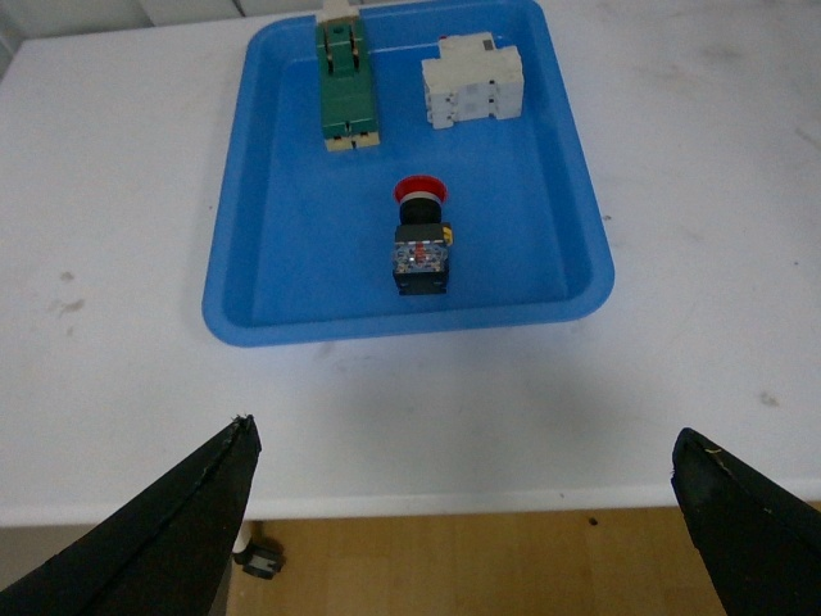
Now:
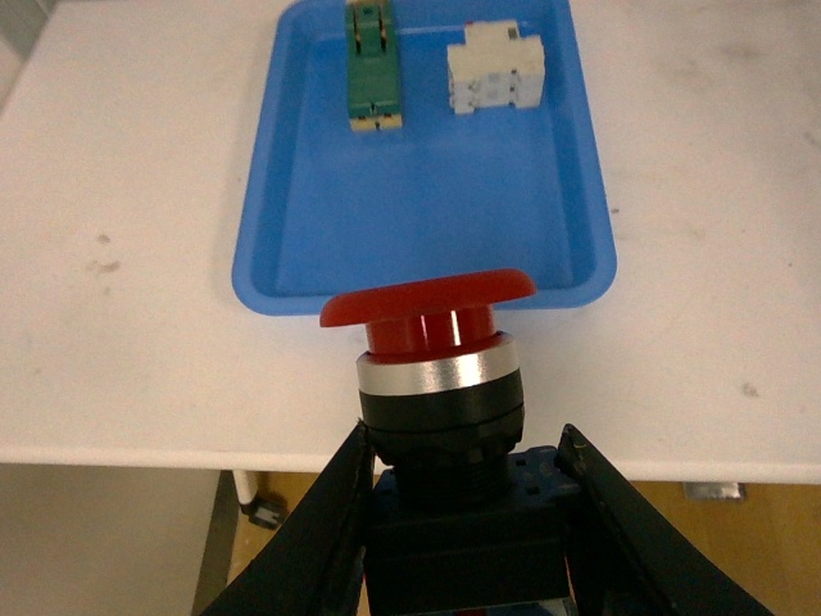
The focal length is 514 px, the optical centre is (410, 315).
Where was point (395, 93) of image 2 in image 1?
[371, 110]
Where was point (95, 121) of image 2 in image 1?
[60, 156]
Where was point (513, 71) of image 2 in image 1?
[491, 81]
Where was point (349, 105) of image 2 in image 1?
[323, 126]
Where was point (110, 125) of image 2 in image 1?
[76, 159]
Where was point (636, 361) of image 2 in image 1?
[644, 375]
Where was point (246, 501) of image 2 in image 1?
[240, 549]
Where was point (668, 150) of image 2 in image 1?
[658, 153]
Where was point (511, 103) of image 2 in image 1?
[491, 114]
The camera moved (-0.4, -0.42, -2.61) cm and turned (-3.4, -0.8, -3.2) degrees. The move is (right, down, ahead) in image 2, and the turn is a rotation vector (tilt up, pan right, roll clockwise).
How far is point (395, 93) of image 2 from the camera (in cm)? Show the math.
Same point in image 1: (371, 110)
Lens distortion: small
Without the rotation = (371, 110) rotated by (3.4, 0.8, 3.2) degrees = (390, 72)
Shift in y = 72 - 93 = -21 px
Pixels from centre = 72 - 315 = -243 px
Depth = (focal length × move down - pixels from centre × move ahead) / shift = (514 × (-0.42) - (-243) × (-2.61)) / (-21) = (-215.88 - 634.23) / (-21) = -850.11 / (-21) = 40.5 cm
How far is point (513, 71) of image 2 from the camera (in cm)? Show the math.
Same point in image 1: (491, 81)
Lens distortion: small
Without the rotation = (491, 81) rotated by (3.4, 0.8, 3.2) degrees = (515, 48)
Shift in y = 48 - 71 = -23 px
Pixels from centre = 48 - 315 = -267 px
Depth = (focal length × move down - pixels from centre × move ahead) / shift = (514 × (-0.42) - (-267) × (-2.61)) / (-23) = (-215.88 - 696.87) / (-23) = -912.75 / (-23) = 39.7 cm
